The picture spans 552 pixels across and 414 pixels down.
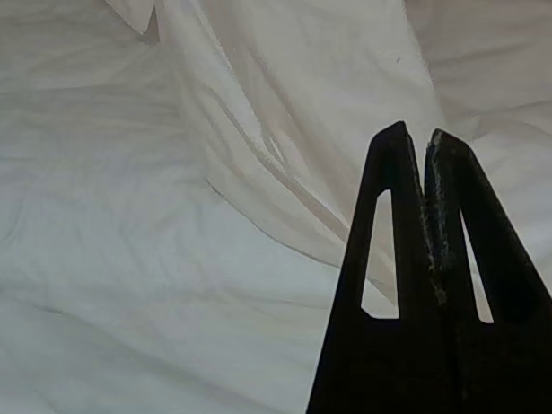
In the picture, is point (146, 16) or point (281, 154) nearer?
point (281, 154)

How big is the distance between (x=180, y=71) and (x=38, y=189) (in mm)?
163

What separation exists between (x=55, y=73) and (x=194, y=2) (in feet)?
0.89

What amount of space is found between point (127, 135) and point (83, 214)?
78mm

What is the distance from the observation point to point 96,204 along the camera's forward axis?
467 millimetres

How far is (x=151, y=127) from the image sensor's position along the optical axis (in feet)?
1.67

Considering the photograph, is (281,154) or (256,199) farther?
(256,199)

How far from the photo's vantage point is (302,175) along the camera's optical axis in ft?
1.11

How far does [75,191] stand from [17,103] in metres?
0.14

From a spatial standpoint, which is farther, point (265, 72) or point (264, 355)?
point (264, 355)

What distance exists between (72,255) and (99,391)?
5.25 inches

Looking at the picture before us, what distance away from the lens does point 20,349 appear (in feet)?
1.65

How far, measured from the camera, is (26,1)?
2.331ft

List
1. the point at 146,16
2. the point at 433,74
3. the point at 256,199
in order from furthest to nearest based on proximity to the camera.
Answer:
the point at 146,16, the point at 433,74, the point at 256,199

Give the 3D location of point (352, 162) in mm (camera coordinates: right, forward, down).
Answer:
(37, 280, -21)

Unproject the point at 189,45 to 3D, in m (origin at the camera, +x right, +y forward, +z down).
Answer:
(-0.053, 0.377, -0.103)

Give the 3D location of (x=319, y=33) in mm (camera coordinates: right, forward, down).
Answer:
(24, 312, -94)

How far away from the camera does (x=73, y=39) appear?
2.084 feet

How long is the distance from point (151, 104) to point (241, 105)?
0.20 meters

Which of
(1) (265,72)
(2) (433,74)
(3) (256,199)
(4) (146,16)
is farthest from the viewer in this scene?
(4) (146,16)

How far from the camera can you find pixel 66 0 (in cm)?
70.3

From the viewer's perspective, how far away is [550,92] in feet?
1.42

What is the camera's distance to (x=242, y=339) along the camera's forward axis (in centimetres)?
45.3
